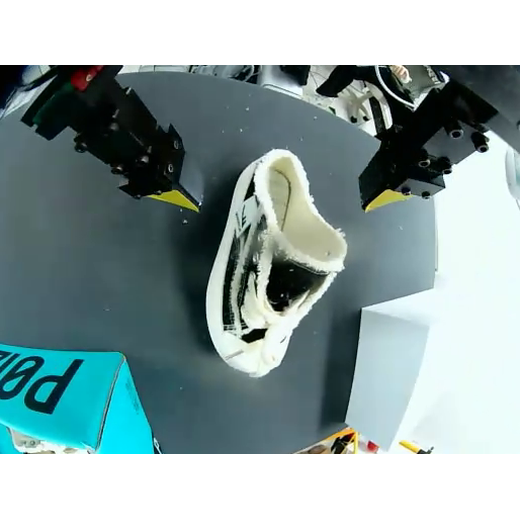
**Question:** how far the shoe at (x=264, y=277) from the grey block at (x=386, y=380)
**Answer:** A string stretched from the shoe at (x=264, y=277) to the grey block at (x=386, y=380) would measure 12.1 in.

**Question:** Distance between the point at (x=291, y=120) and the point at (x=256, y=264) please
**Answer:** Taking depth into account, the point at (x=291, y=120) and the point at (x=256, y=264) are 10.0 in apart.

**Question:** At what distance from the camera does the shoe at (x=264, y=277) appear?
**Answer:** The distance from the camera to the shoe at (x=264, y=277) is 6.7 in.

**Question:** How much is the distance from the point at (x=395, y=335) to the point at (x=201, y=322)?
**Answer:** distance from the point at (x=395, y=335) to the point at (x=201, y=322) is roughly 11.5 in

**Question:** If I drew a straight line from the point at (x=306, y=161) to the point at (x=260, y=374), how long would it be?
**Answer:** The direct distance between the point at (x=306, y=161) and the point at (x=260, y=374) works out to 11.7 in.

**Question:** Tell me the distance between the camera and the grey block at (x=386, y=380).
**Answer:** The distance from the camera to the grey block at (x=386, y=380) is 11.0 in.

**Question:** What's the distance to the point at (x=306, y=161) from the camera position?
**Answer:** Measured from the camera, the point at (x=306, y=161) is 11.6 in away.

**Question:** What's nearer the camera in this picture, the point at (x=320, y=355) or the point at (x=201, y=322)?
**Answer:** For the point at (x=320, y=355) versus the point at (x=201, y=322), closer to the camera is the point at (x=201, y=322).

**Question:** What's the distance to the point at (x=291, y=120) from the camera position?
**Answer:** From the lens, the point at (x=291, y=120) is about 11.1 in away.

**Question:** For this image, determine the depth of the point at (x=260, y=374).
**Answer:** The point at (x=260, y=374) lies at roughly 8.4 in from the camera.

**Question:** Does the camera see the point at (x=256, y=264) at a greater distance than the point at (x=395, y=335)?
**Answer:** No

